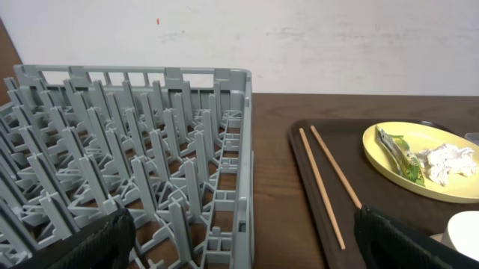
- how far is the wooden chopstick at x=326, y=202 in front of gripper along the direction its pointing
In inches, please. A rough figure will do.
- about 7 in
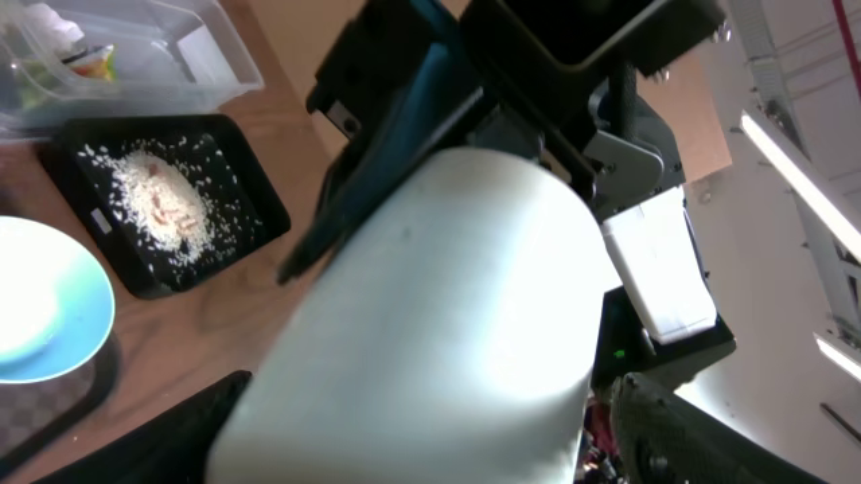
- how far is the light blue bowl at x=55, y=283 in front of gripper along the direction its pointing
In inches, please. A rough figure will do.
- about 9 in
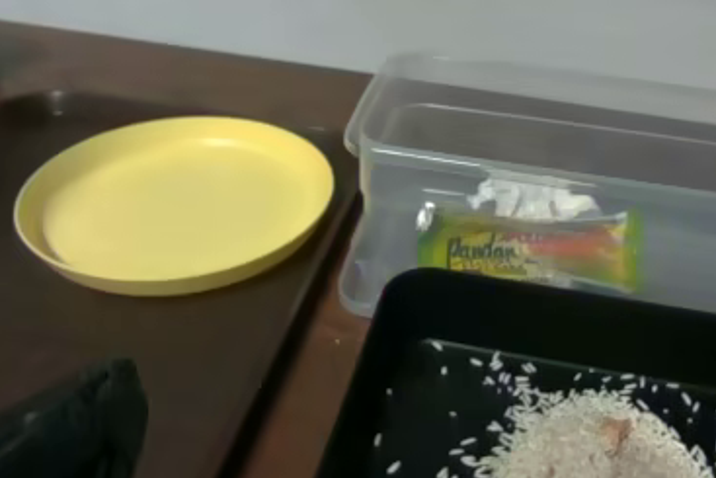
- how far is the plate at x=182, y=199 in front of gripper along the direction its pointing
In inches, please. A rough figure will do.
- about 11 in
